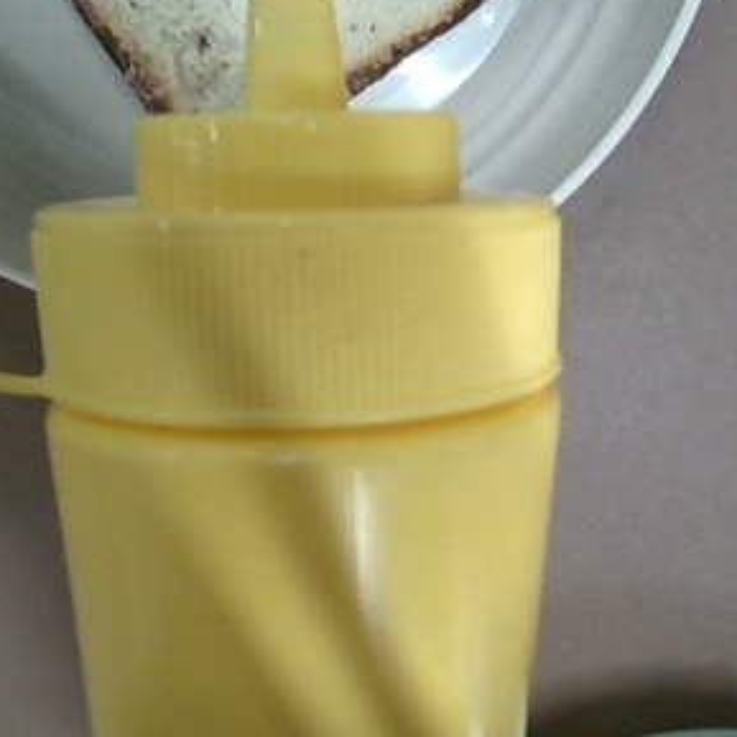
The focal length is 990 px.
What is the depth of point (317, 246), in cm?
8.3
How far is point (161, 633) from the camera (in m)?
0.098
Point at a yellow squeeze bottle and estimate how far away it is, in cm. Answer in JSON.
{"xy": [304, 335], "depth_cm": 8.4}
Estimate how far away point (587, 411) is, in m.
0.248
